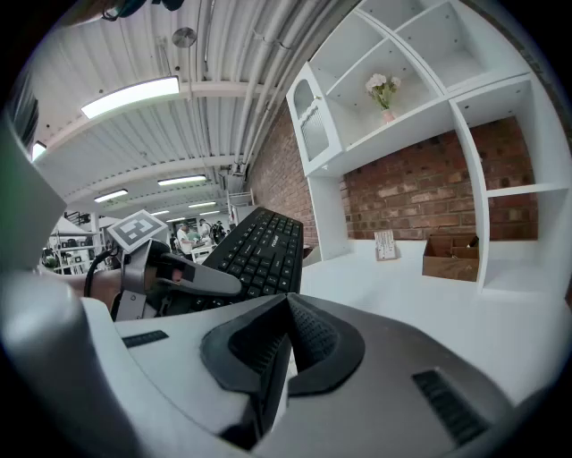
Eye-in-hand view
(1) For this image, determine the depth of the surface at (309, 275). (Unit: cm)
Solution: 62.7 cm
(2) Along the viewing direction, how far away is the surface at (210, 128)? (Unit: cm)
Solution: 196.6 cm
(3) Let me know the depth of the surface at (316, 276). (Unit: cm)
Solution: 59.6 cm
(4) Is the gap between the camera and the surface at (315, 286) smaller than 100 cm? (yes/no)
Solution: Yes
(5) Depth comparison between the surface at (267, 116) and the surface at (411, 225): which is farther?
Solution: The surface at (267, 116)
